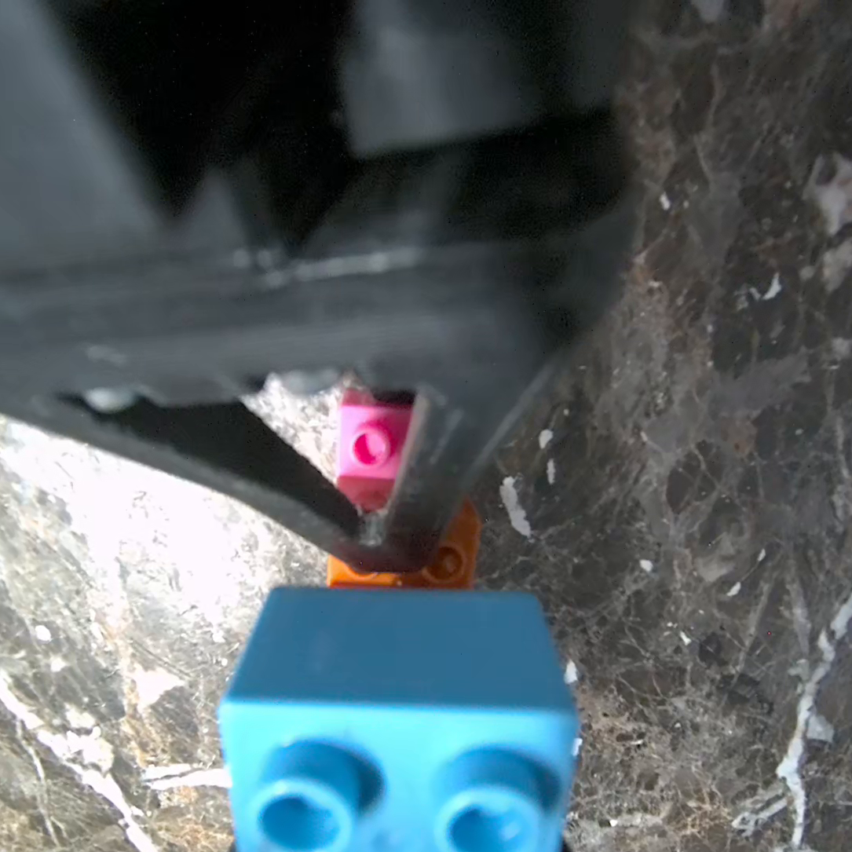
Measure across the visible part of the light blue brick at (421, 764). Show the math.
Actual size ≈ 3.2 cm
Edge pixels: (225, 764), (575, 764)
Apparent size = 575 − 225 = 350 px
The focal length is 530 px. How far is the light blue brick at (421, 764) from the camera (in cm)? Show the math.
Depth = focal length × actual size ÷ apparent size = 530 × 3.2 ÷ 350 = 4.8 cm
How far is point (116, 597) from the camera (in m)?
0.159
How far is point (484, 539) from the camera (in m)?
0.155
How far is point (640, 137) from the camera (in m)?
0.122
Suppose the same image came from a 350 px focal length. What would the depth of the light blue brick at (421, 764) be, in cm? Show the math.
Depth = focal length × actual size ÷ apparent size = 350 × 3.2 ÷ 350 = 3.2 cm
